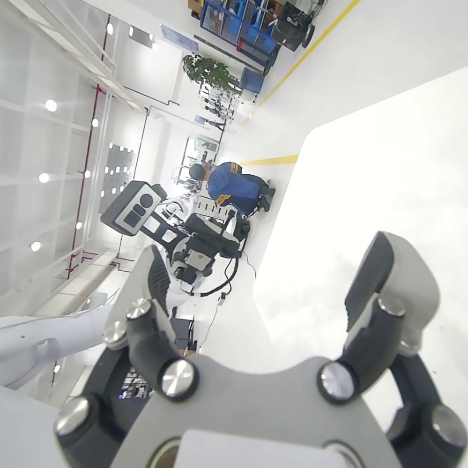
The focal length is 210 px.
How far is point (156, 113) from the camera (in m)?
6.45
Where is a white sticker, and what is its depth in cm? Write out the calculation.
Position in the image: (213, 463)
Opposite edges: (175, 462), (344, 462)
Size in the image = 344 - 175 = 169 px
Actual size ≈ 3.6 cm
Depth = focal length × actual size / size in the image = 210 × 3.6 / 169 = 4.5 cm
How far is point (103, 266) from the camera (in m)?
6.37
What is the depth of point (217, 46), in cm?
400.4
